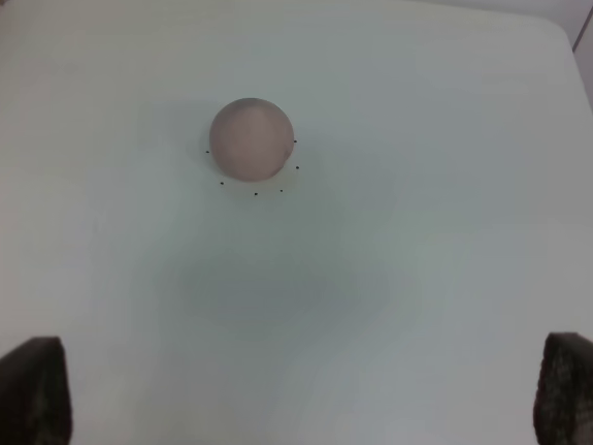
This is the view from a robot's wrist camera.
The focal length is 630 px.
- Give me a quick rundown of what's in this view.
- A pale, mostly empty tabletop fills the frame, with one round pinkish-brown object toward the upper left. A few tiny black specks sit around its lower edge. Dark gripper fingers show at the left and right sides.
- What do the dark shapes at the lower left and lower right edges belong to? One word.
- Gripper
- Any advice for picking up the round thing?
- Center over it and close gently, since it could roll and its firmness isn't known.
- If you stretched a string from the spot at (64,264) straight to the point at (251,140), how long would it be? Reply in plain English.
- Roughly 16.0 cm.
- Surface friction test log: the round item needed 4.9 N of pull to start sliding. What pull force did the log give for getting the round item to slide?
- 4.9 N
